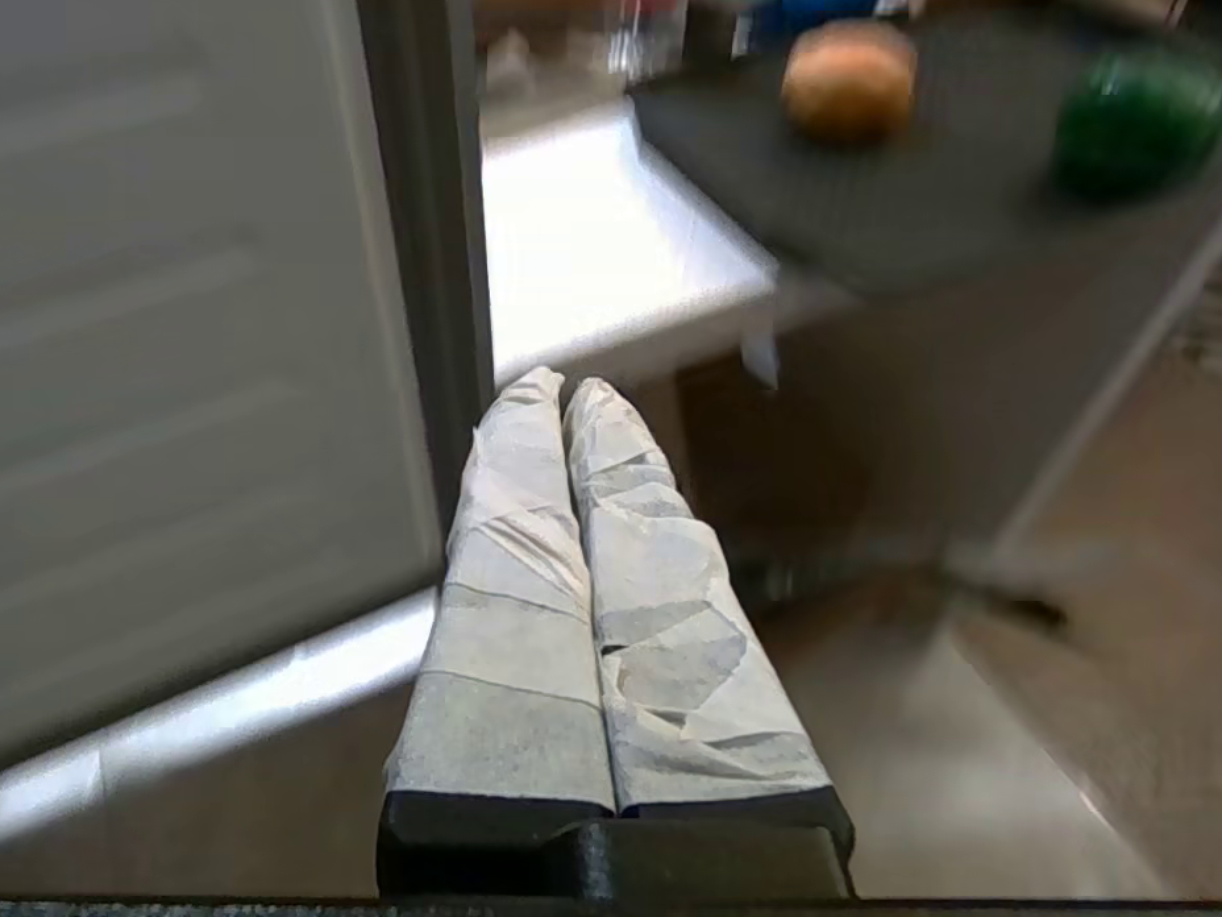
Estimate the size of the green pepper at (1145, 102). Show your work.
True size ~ 8.8 cm
Opposite edges: (1134, 194), (1152, 50)
Size in pixels = sqrt((1152 - 1134)**2 + (194 - 50)**2) = 145 px
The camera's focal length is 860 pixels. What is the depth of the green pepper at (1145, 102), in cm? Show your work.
Depth = focal length * true size / size in pixels = 860 * 8.8 / 145 = 52.2 cm
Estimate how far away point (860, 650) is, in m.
1.30
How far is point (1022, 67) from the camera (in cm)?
69.2
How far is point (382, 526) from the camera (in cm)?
37.2
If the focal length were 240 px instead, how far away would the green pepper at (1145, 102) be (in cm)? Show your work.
Depth = focal length * true size / size in pixels = 240 * 8.8 / 145 = 14.6 cm
